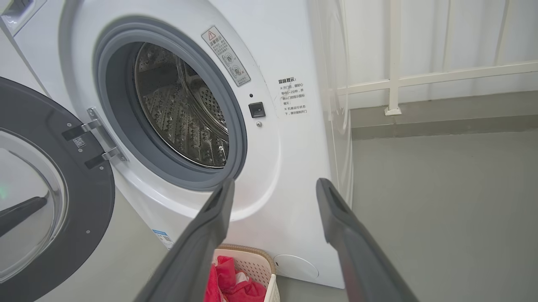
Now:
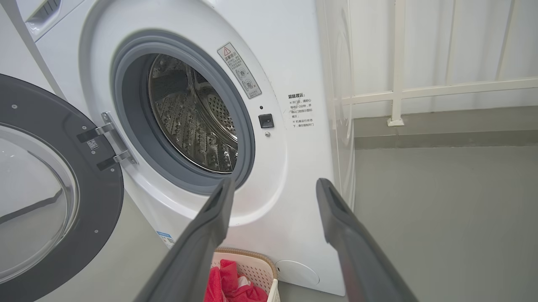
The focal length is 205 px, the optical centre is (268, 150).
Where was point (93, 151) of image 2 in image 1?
[80, 149]
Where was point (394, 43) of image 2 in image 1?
[389, 29]
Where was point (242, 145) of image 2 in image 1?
[233, 137]
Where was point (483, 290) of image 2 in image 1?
[485, 278]
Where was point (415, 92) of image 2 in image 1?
[412, 80]
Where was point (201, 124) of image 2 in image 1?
[194, 119]
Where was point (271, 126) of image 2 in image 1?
[262, 115]
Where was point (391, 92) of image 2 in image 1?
[388, 80]
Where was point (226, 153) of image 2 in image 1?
[221, 148]
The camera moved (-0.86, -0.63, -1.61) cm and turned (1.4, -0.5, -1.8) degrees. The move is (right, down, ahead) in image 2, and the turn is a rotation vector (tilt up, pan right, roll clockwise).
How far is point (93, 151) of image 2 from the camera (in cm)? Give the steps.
Match in image 1: (80, 149)
Lens distortion: too large to triangulate
Depth by eye: about 42.5 cm
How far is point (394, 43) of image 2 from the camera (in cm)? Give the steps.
Match in image 1: (389, 29)
Lens distortion: small
With the camera's turn undone = (389, 29) rotated by (-1.4, 0.5, 1.8) degrees = (393, 39)
Disparity in y = 39 - 43 = -4 px, too small to triangulate
Depth by eye: about 78.2 cm
